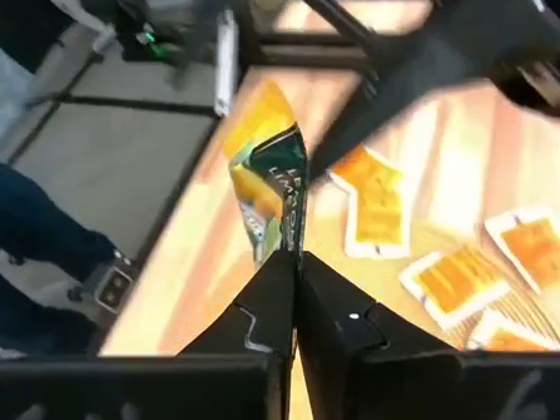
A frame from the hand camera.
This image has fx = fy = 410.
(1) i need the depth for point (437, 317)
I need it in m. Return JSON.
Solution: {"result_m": 0.405}
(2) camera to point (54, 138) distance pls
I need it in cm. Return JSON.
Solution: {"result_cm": 209.5}
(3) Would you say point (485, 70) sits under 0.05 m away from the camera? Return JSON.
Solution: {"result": false}
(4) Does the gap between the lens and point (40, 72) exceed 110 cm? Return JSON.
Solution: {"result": true}
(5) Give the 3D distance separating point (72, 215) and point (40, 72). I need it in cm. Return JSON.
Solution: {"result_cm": 125.5}
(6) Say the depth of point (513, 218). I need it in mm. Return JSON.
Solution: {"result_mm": 445}
